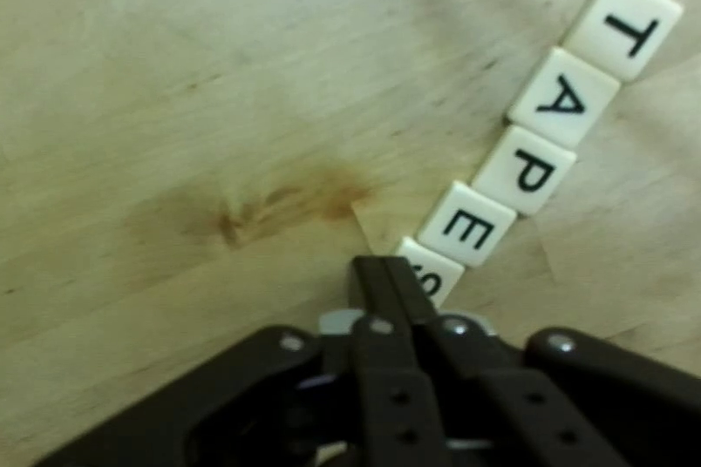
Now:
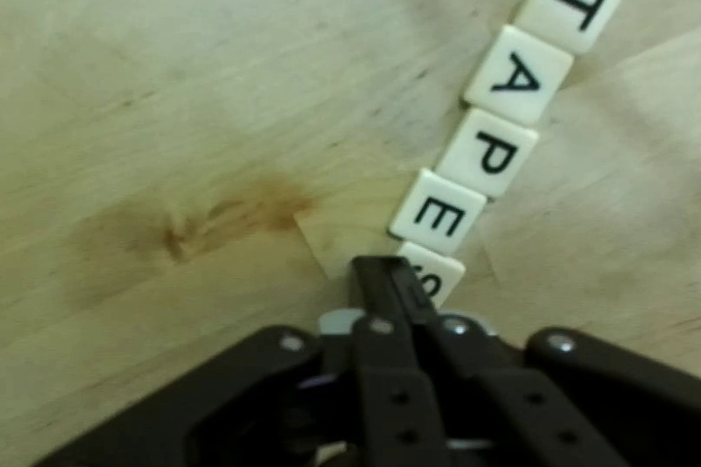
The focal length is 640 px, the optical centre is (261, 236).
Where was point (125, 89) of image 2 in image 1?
[192, 71]
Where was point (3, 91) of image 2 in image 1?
[71, 70]
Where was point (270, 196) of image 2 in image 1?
[329, 184]
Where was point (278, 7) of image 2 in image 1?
out of view
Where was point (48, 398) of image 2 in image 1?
[94, 381]
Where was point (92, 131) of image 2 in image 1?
[156, 113]
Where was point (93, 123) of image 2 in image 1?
[157, 104]
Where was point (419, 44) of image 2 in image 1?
[489, 34]
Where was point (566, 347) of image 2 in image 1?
on the gripper
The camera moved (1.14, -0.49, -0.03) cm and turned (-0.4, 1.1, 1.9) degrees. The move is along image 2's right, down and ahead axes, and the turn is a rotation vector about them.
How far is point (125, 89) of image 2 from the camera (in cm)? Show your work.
In image 1: (192, 71)
Lens distortion: small
Corrected for the turn = (192, 71) rotated by (0.4, -1.1, -1.9) degrees = (174, 68)
Shift in x = 174 − 125 = 49 px
Pixels from centre = 174 − 261 = -87 px
Depth = (focal length × move right − pixels from centre × move ahead) / shift = (640 × 1.14 − (-87) × (-0.03)) / 49 = (729.6 − 2.61) / 49 = 726.99 / 49 = 14.8 cm
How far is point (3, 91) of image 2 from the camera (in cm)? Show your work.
In image 1: (71, 70)
Lens distortion: small
Corrected for the turn = (71, 70) rotated by (0.4, -1.1, -1.9) degrees = (52, 71)
Shift in x = 52 − 3 = 49 px
Pixels from centre = 52 − 261 = -209 px
Depth = (focal length × move right − pixels from centre × move ahead) / shift = (640 × 1.14 − (-209) × (-0.03)) / 49 = (729.6 − 6.27) / 49 = 723.33 / 49 = 14.8 cm
